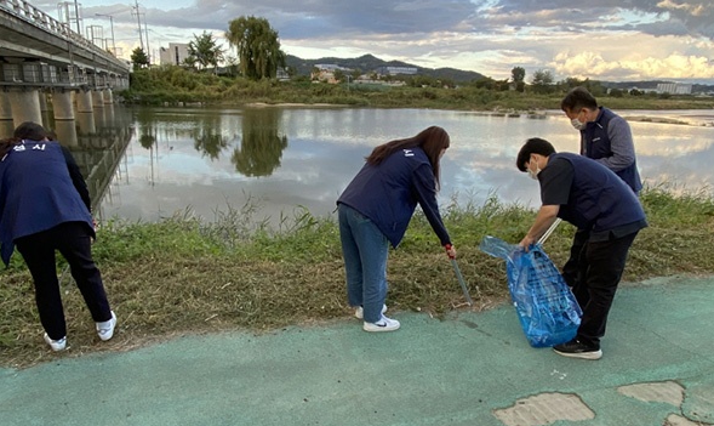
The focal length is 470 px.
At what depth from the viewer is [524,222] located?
19.2 ft

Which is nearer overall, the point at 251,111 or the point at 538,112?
the point at 251,111

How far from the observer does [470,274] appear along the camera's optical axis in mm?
3690

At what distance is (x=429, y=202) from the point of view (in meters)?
2.70

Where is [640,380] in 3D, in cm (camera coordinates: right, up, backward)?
(147, -87, -250)

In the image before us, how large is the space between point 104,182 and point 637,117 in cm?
3871

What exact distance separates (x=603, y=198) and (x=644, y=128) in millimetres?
28679

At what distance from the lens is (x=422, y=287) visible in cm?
346

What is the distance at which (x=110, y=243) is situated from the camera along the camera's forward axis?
13.1ft

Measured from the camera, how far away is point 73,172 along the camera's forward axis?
101 inches

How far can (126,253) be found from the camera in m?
3.88

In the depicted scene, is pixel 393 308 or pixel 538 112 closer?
pixel 393 308

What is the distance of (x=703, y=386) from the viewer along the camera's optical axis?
2444 millimetres

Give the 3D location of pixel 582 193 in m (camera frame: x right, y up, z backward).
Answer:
(1.21, 0.10, -2.55)

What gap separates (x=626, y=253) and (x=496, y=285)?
1107 millimetres

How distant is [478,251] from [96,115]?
3529 centimetres

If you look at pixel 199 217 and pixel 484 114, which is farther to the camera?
pixel 484 114

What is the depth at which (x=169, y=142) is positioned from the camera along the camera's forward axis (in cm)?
1784

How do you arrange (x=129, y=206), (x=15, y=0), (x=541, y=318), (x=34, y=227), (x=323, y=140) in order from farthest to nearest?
(x=323, y=140), (x=15, y=0), (x=129, y=206), (x=541, y=318), (x=34, y=227)

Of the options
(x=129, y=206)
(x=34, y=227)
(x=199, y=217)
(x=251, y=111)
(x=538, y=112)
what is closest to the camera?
(x=34, y=227)

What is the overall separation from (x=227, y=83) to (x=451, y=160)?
135 feet

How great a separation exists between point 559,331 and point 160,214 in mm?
6725

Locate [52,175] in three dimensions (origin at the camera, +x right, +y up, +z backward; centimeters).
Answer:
(-157, 19, -239)
